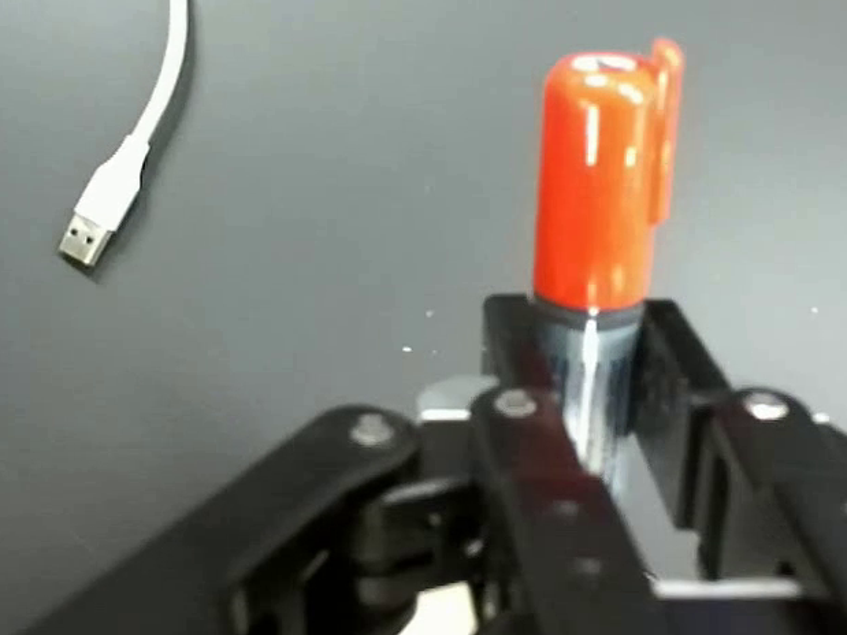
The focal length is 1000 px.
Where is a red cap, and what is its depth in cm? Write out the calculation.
Location: (612, 92)
Endpoints: (599, 309), (615, 54)
Apparent size = √((615 − 599)² + (309 − 54)²) = 256 px
Real size ≈ 3.8 cm
Depth = focal length × real size ÷ apparent size = 1000 × 3.8 ÷ 256 = 14.8 cm
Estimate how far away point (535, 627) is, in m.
0.081
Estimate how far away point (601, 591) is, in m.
0.087
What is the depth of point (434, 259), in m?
0.313
